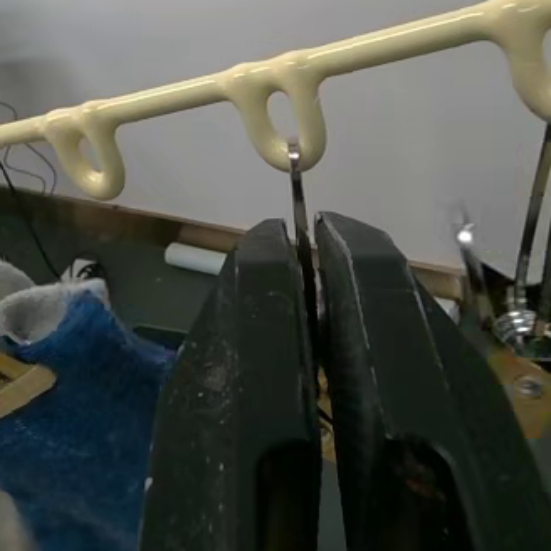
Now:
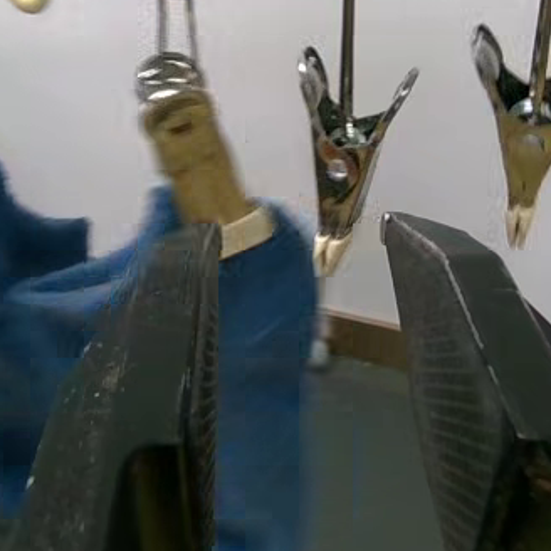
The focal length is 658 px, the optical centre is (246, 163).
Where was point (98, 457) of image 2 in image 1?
on the gripper
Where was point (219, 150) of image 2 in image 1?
moved
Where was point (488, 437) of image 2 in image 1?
on the gripper
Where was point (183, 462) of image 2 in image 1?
on the gripper
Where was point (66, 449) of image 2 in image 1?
on the gripper
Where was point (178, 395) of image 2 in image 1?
on the gripper
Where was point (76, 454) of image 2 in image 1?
on the gripper
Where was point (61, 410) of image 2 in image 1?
on the gripper
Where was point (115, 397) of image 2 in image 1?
on the gripper
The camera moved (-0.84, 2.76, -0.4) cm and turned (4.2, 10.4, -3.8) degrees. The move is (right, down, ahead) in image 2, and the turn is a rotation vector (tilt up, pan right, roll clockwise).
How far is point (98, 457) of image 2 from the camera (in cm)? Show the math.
In image 1: it moves with the camera, so can't triangulate
Depth by eye ≈ 5.9 cm
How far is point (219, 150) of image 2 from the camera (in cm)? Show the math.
In image 1: it moved, so can't triangulate
Depth by eye ≈ 17.9 cm
